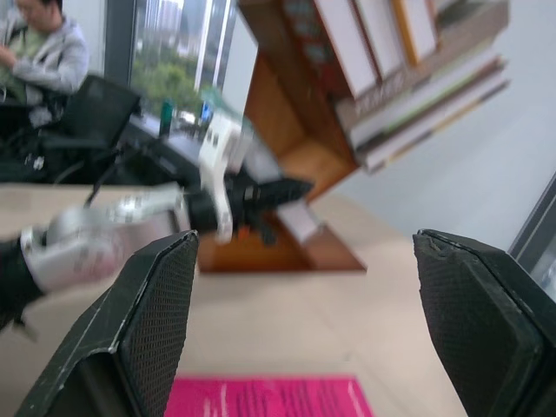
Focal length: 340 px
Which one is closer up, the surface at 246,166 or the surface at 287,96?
the surface at 246,166

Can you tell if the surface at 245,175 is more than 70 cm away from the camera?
nope

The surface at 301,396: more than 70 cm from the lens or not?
nope

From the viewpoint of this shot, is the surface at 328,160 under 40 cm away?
nope

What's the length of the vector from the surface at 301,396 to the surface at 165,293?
28.1 cm

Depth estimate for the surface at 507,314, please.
6.1 cm

